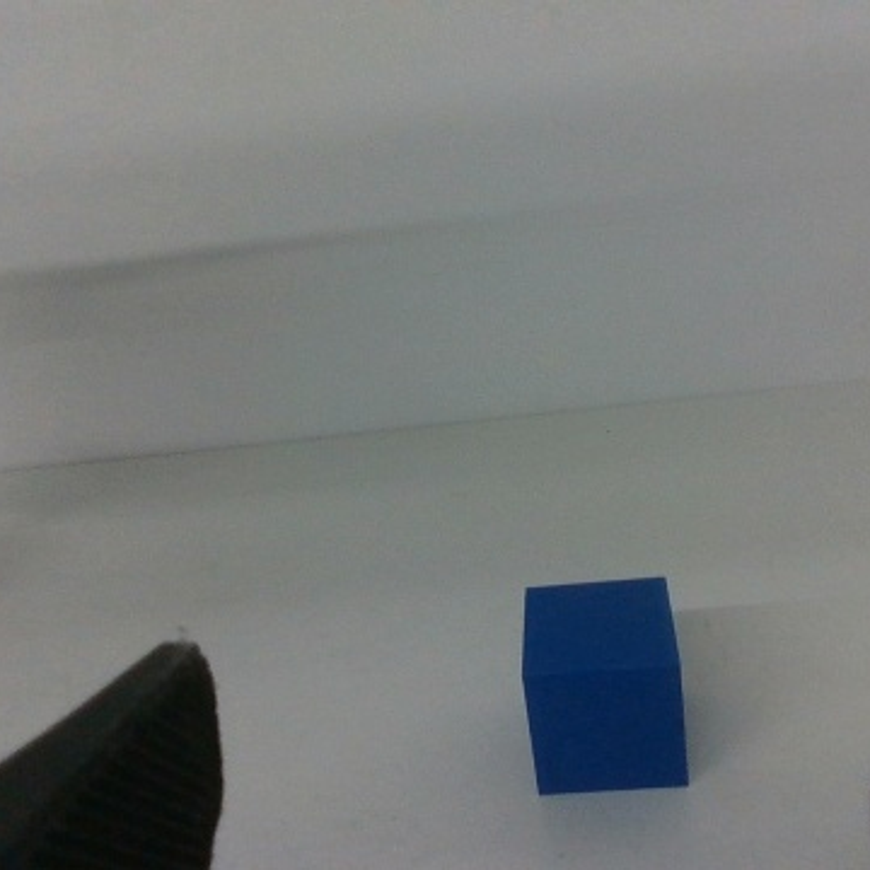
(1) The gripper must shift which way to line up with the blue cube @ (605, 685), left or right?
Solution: right
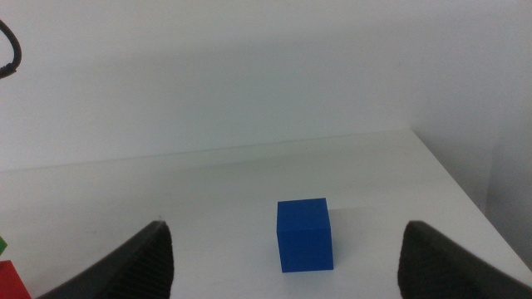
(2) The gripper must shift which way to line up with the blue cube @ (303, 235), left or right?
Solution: right
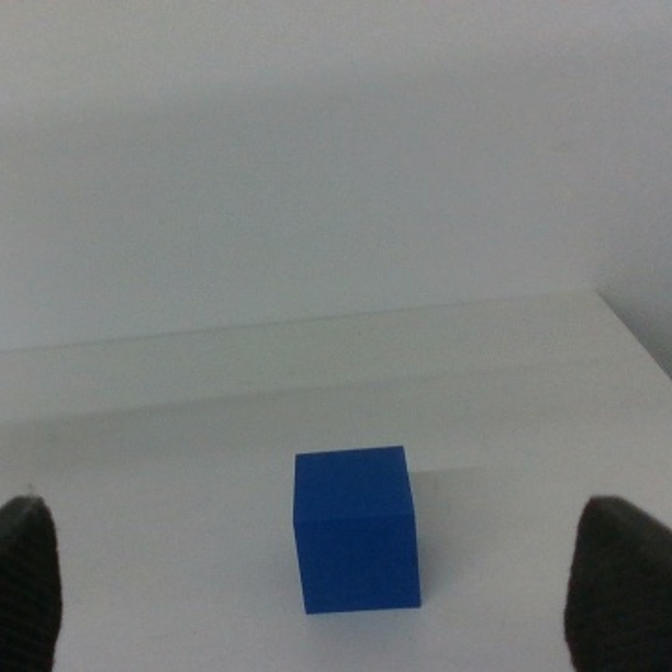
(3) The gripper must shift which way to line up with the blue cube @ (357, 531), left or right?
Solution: right
